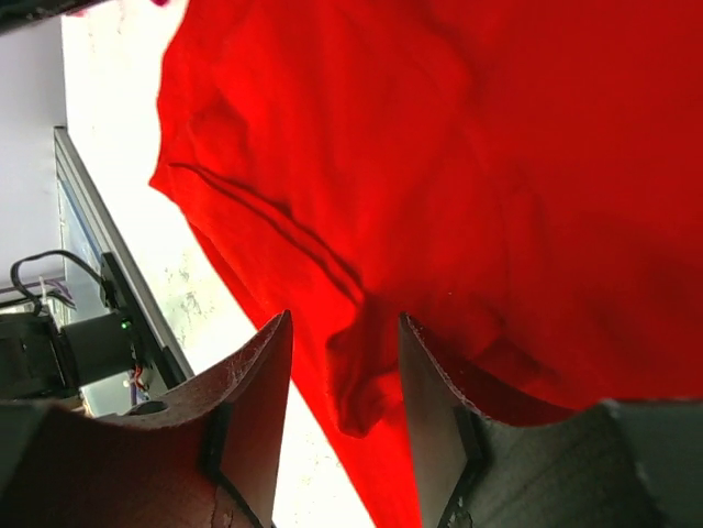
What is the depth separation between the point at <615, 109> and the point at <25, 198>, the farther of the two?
around 509 mm
